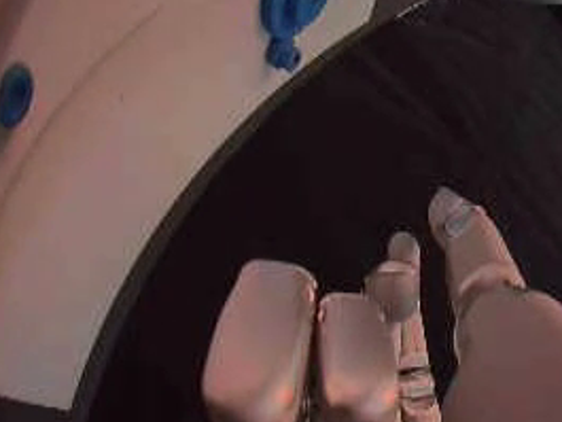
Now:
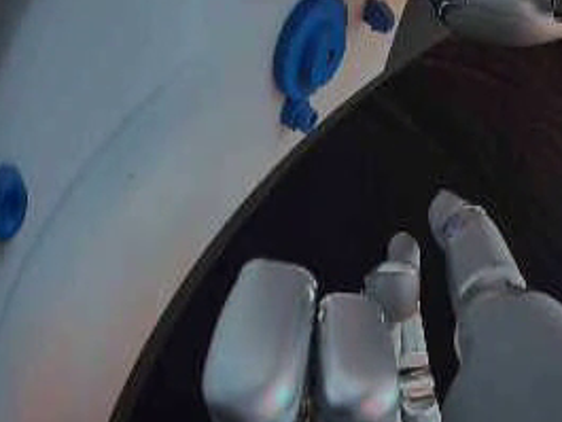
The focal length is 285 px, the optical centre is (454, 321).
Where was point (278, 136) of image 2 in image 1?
[263, 74]
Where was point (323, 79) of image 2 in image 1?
[307, 20]
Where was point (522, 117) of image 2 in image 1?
[511, 85]
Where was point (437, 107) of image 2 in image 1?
[425, 70]
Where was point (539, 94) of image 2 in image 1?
[529, 63]
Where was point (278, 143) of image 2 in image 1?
[262, 81]
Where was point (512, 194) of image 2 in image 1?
[498, 159]
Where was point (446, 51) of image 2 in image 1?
[435, 16]
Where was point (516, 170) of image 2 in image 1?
[503, 136]
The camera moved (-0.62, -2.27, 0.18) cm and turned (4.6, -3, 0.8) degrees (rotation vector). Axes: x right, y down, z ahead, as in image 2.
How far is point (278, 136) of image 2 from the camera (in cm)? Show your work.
Match in image 1: (263, 74)
Lens distortion: too large to triangulate
Depth by eye: about 17.9 cm
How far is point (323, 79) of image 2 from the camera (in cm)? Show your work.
Match in image 1: (307, 20)
Lens distortion: too large to triangulate
Depth by eye: about 15.5 cm
